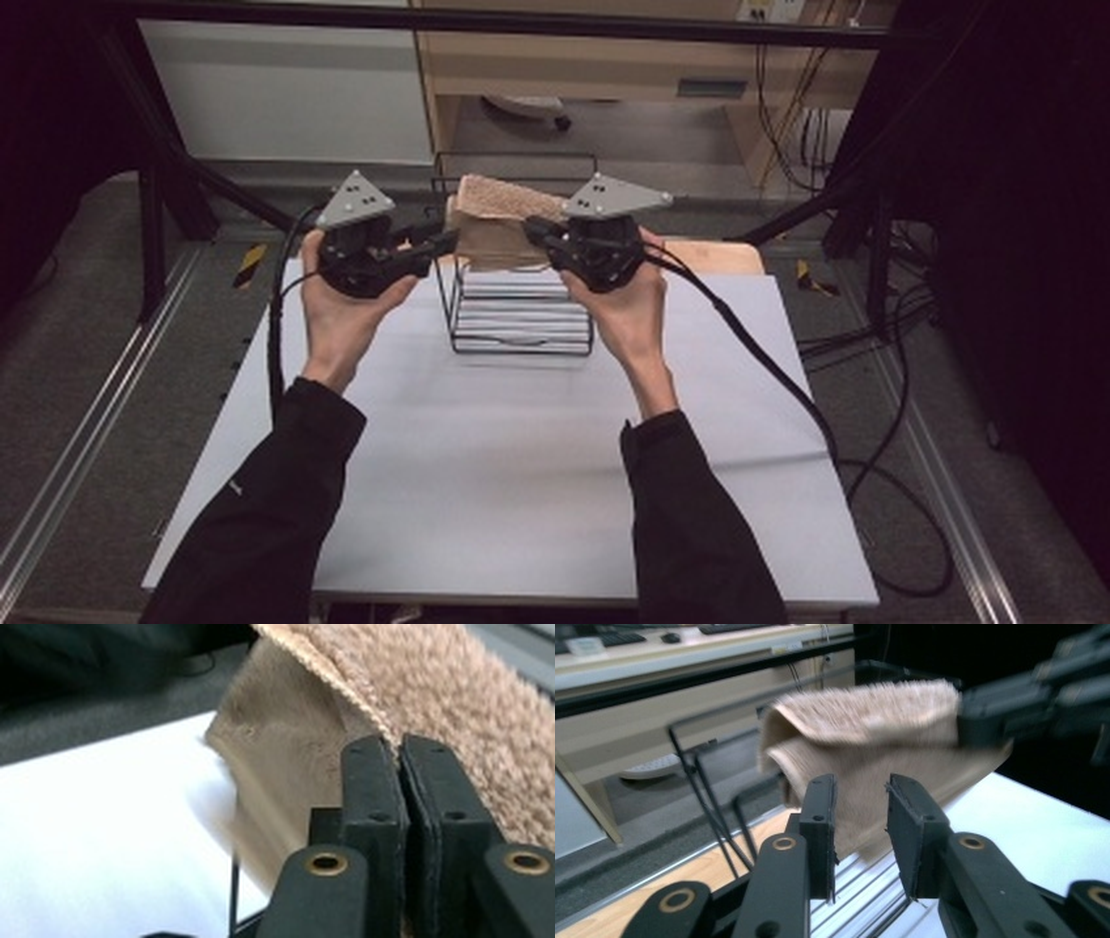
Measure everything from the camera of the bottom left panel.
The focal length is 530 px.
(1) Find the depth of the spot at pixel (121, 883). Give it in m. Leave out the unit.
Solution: 0.422
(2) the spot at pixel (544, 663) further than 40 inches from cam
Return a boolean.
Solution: True
